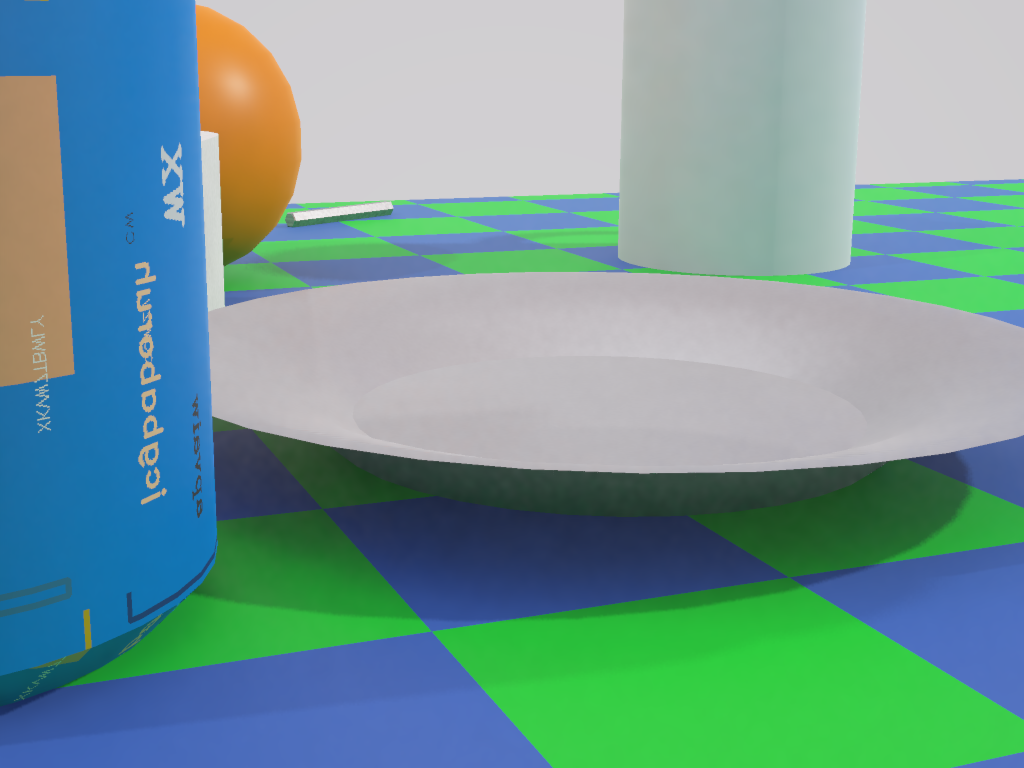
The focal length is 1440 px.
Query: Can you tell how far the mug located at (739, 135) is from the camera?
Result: 415 millimetres
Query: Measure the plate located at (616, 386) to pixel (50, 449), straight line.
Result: 144 millimetres
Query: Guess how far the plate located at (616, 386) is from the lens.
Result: 267 millimetres
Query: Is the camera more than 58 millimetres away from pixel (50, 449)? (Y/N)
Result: Y
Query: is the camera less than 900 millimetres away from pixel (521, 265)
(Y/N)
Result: Y
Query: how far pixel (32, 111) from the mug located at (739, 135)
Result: 308 millimetres
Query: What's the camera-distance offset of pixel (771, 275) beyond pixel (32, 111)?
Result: 293 millimetres
